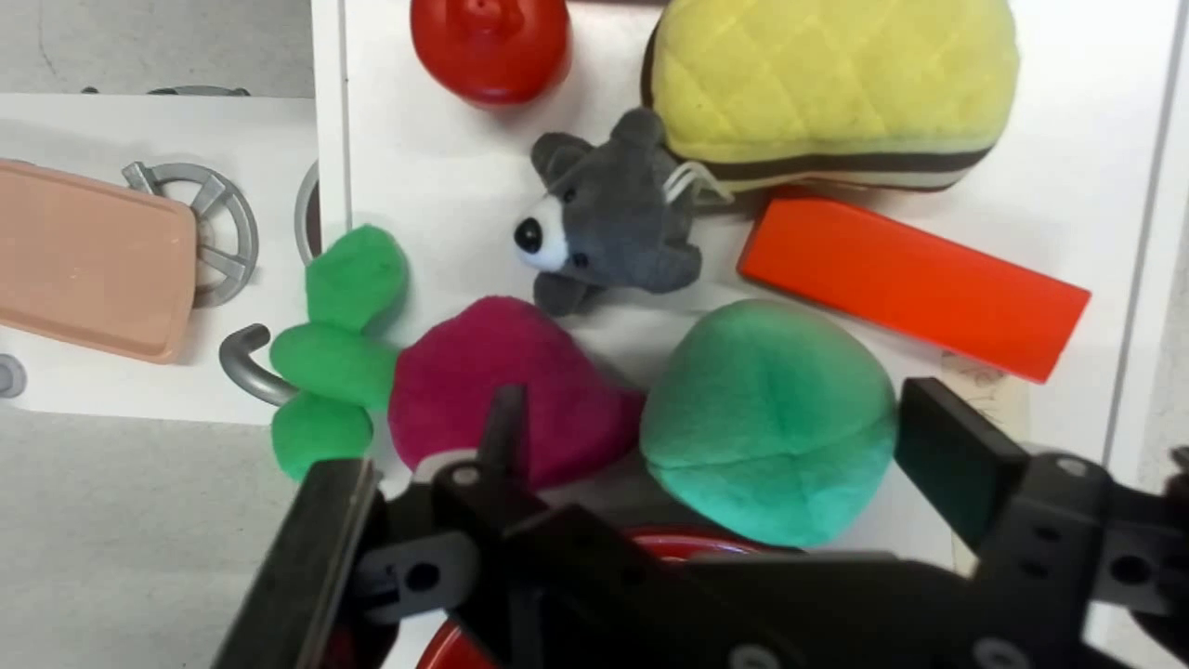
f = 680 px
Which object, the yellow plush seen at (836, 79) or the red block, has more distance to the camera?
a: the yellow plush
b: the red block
b
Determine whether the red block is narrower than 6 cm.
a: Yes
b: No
a
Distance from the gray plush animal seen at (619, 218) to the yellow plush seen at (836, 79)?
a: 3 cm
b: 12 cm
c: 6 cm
c
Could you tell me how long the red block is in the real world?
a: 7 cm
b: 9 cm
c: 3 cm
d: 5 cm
b
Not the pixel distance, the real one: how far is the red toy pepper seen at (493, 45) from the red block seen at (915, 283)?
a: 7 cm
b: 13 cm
b
